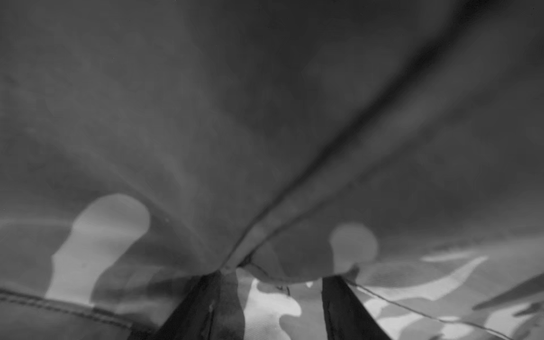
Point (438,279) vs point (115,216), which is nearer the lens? Point (115,216)
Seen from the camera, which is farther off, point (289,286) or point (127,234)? Point (289,286)
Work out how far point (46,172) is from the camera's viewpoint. 6.0cm
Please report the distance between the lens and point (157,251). 8.2cm
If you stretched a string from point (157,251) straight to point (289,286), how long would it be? 6.5cm
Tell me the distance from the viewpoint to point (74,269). 7.6cm
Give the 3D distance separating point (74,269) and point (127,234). 2.5cm
